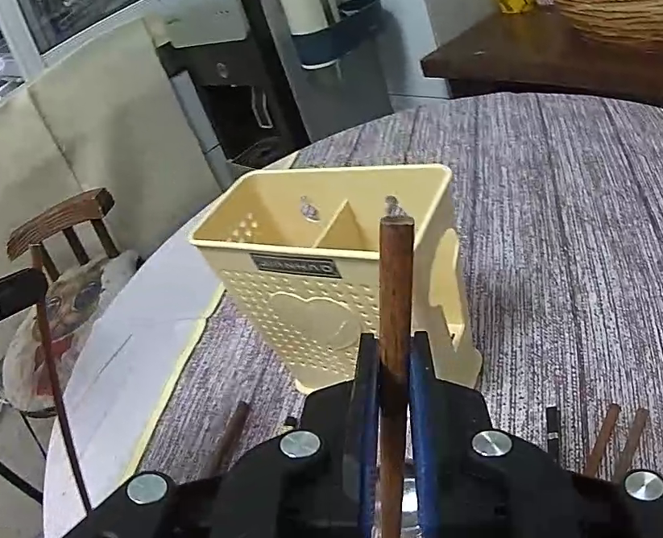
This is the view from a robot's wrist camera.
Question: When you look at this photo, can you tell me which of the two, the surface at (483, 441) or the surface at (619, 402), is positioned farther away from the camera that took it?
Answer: the surface at (619, 402)

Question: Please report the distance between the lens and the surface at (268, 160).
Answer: 43.2 inches

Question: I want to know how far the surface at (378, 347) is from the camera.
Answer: 4.5 inches

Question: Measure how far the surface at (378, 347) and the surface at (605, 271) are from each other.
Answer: 12.1 inches

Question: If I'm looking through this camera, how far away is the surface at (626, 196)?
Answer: 15.6 inches

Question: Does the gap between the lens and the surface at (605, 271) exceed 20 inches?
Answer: no

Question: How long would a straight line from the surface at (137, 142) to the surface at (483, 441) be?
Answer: 43.7 inches

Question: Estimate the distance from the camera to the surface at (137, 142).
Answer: 40.8 inches

